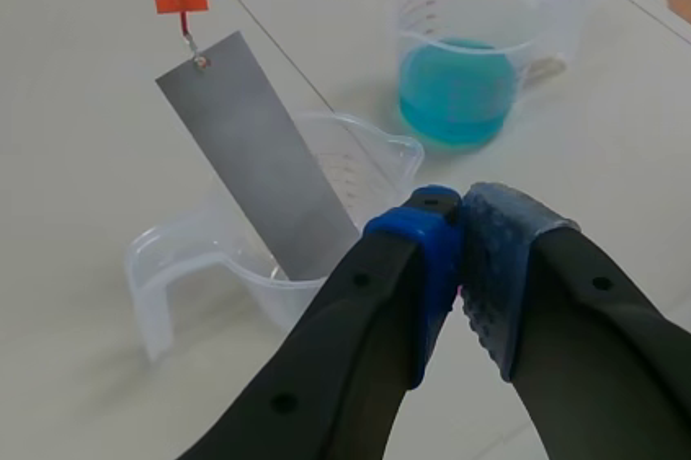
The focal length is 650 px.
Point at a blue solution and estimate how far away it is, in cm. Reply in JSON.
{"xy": [454, 95], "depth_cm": 37.2}
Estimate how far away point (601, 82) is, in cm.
44.4
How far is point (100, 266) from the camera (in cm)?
34.9
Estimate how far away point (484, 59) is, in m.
0.347
